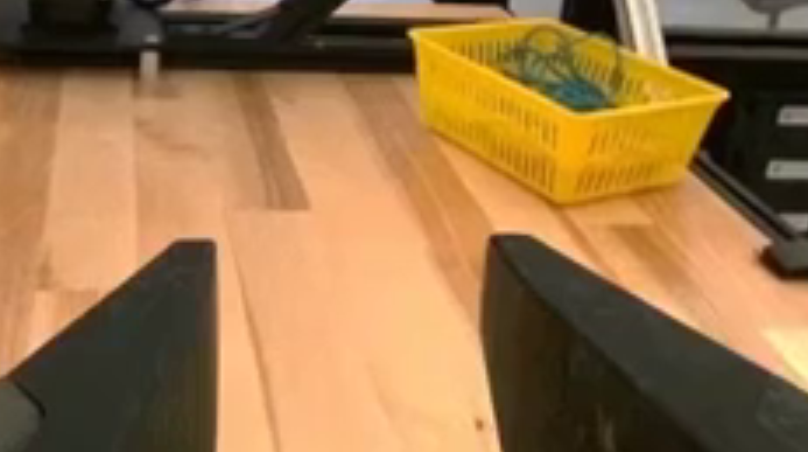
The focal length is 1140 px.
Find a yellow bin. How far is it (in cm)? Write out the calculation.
Position in the image: (589, 155)
Edges: (418, 51), (688, 167)
Size in the image = √((688 − 418)² + (167 − 51)²) = 294 px
True size ≈ 16.3 cm
Depth = focal length × true size ÷ size in the image = 1140 × 16.3 ÷ 294 = 63.2 cm
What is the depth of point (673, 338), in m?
0.081
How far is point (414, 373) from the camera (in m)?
0.442
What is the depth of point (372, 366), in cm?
44.3
